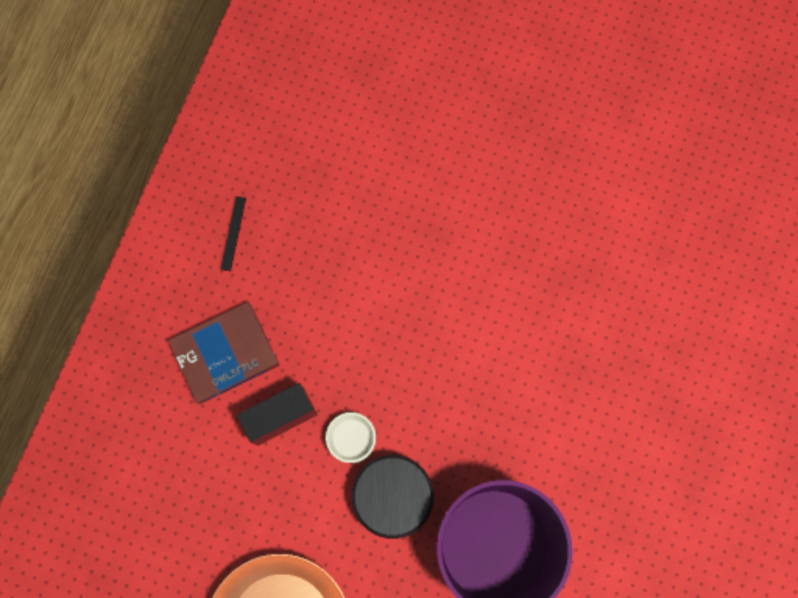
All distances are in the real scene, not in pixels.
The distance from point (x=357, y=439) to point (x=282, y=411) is 9 centimetres.
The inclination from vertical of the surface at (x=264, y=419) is 90 deg.
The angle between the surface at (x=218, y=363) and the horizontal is 0 deg.
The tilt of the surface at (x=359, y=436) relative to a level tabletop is 1 deg.
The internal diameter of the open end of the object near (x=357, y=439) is 5 centimetres.
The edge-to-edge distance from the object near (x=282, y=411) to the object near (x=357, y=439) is 2 centimetres.
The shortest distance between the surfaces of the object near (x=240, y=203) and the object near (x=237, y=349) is 4 centimetres.
